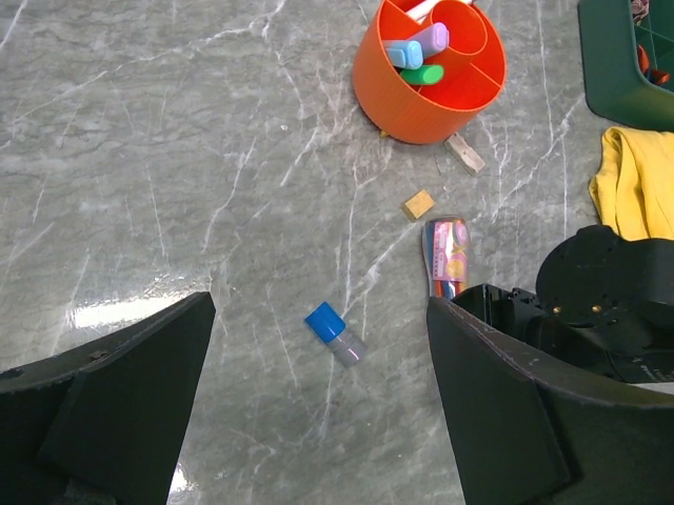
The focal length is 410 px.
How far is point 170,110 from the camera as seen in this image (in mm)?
402

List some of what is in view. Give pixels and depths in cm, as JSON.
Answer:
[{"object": "pink tube", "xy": [448, 253], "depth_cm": 42.5}]

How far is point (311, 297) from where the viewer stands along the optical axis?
15.97 inches

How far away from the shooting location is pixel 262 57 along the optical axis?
449mm

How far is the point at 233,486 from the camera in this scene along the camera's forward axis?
0.347 m

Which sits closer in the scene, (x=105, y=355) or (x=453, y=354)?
(x=105, y=355)

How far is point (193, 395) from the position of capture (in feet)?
0.431

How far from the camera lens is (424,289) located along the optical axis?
0.448 meters

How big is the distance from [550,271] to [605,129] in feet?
1.609

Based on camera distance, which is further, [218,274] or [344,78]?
[344,78]

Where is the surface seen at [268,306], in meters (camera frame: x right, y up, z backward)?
(-0.064, -0.049, -0.390)

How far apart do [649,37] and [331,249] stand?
565 mm

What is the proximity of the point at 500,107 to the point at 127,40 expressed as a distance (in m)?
0.450

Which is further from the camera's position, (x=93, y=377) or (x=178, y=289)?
(x=178, y=289)

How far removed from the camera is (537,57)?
1.950 feet

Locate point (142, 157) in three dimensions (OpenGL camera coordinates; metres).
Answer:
(-0.181, 0.092, -0.384)

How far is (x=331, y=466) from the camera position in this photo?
37.6 centimetres

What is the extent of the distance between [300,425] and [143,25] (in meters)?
0.423
